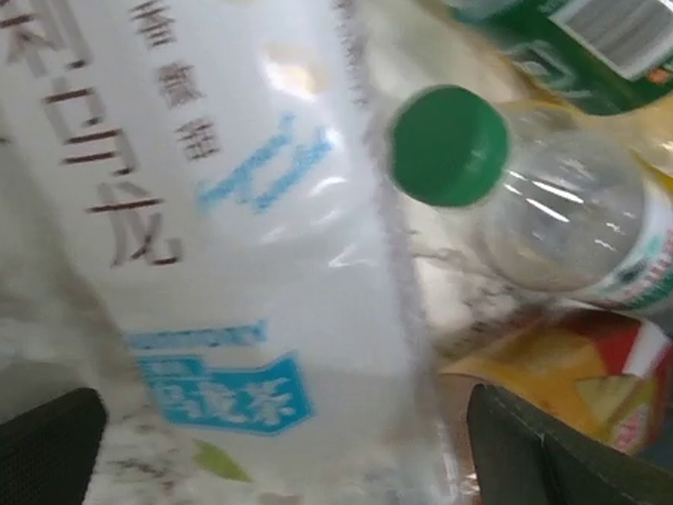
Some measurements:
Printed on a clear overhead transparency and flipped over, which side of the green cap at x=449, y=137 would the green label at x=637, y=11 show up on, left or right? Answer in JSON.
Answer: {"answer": "left"}
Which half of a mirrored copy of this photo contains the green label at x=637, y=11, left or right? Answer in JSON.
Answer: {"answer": "left"}
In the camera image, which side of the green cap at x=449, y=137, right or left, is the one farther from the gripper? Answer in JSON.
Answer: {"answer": "right"}
